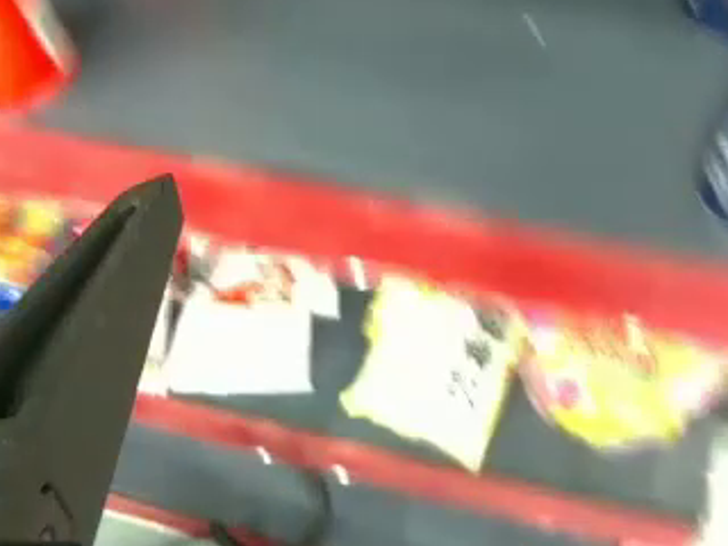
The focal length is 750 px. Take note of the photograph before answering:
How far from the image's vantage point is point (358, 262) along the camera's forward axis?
356mm

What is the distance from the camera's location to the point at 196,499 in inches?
44.09

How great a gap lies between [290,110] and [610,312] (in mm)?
179

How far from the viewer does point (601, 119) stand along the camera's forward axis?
1.147 ft

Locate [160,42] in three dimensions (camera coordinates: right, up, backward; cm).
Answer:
(-10.7, 12.2, -40.3)

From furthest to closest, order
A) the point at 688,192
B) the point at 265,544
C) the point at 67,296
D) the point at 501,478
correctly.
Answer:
the point at 265,544
the point at 501,478
the point at 688,192
the point at 67,296

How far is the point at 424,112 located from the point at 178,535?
93.2 cm

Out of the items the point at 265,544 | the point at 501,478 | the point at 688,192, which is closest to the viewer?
the point at 688,192

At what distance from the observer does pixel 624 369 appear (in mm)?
607

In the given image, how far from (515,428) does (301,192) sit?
43.6cm

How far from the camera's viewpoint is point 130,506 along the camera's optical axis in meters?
1.136

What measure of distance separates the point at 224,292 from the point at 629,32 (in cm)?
48.4

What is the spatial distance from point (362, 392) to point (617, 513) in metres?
0.249

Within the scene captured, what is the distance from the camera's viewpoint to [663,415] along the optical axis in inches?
25.01

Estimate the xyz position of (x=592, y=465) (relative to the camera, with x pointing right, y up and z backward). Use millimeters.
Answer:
(206, -173, -682)

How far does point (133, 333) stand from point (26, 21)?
0.988 ft

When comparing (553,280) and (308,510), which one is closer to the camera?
(553,280)

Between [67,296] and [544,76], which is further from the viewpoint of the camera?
[544,76]

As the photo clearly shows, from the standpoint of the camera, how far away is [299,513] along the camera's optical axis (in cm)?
109.7

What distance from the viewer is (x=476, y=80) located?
37.0 centimetres

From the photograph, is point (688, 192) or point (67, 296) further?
point (688, 192)

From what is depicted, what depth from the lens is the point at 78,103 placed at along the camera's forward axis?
0.384 meters

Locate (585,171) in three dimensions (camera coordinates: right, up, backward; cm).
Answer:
(10.0, 4.5, -33.5)
